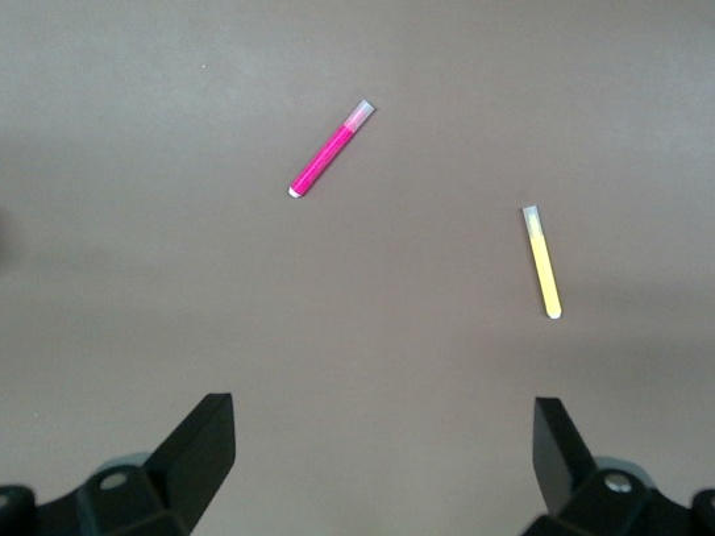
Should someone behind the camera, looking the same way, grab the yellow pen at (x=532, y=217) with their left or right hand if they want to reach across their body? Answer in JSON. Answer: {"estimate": "left"}
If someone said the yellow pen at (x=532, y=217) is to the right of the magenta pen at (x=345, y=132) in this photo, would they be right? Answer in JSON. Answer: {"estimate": "yes"}
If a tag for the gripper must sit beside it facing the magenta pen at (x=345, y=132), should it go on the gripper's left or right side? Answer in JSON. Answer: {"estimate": "left"}
